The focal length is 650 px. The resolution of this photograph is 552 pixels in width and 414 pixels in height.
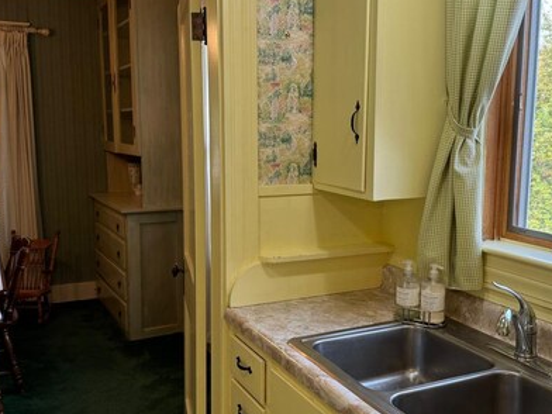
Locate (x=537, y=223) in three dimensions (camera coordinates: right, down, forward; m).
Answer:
(0.78, 0.05, 1.88)

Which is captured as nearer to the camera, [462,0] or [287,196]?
[462,0]

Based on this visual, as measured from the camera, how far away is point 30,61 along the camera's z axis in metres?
5.21

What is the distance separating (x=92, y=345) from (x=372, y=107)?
3.24 meters

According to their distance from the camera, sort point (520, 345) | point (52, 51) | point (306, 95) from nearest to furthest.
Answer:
1. point (520, 345)
2. point (306, 95)
3. point (52, 51)

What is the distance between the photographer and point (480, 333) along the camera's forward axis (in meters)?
1.91

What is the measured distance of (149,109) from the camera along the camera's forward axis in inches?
175

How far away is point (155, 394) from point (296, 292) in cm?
179

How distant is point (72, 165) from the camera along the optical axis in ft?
17.9

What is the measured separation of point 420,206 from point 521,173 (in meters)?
0.39

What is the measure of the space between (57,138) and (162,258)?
161 centimetres

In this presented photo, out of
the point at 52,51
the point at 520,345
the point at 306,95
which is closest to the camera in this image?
the point at 520,345

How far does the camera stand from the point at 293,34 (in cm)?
219

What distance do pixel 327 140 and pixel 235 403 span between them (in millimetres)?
941

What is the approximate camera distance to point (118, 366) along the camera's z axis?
4112 mm

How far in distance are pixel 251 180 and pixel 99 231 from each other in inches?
135

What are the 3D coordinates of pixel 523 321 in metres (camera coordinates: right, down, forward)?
(0.66, 0.30, 1.68)

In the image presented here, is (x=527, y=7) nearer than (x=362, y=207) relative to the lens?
Yes

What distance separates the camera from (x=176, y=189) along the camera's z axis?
4554 millimetres

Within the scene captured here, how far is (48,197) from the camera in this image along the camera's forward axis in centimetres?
538

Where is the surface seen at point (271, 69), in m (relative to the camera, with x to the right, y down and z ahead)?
(-0.01, -0.46, 2.17)

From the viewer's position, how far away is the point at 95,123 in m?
5.49
